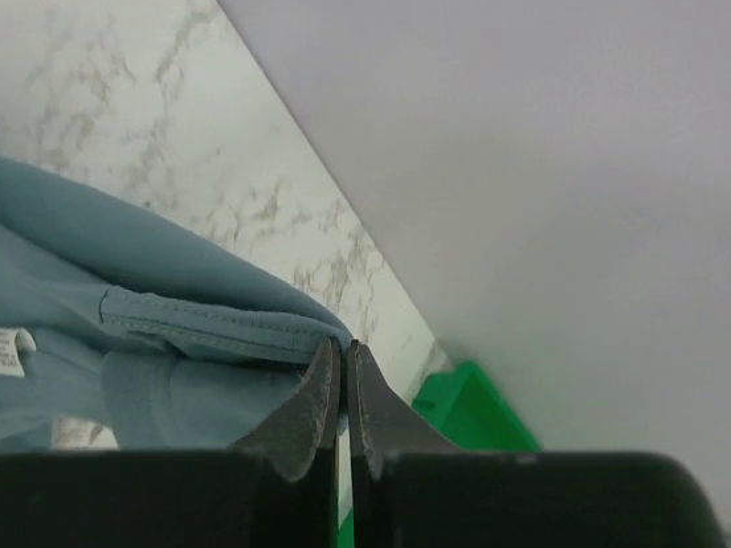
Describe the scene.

A dark two-fingered gripper is closed on the edge of a blue-grey piece of fabric with stitched seams. The fabric lies over a white, marble-patterned surface next to a plain pale grey area. Part of a bright green object shows at the lower right.

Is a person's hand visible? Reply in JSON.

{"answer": "no"}

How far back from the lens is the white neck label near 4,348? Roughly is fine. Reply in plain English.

It's about 238 millimetres away.

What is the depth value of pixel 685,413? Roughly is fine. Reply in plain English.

Its depth is about 465 millimetres.

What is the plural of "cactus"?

Cacti or cactuses

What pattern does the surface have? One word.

Marble

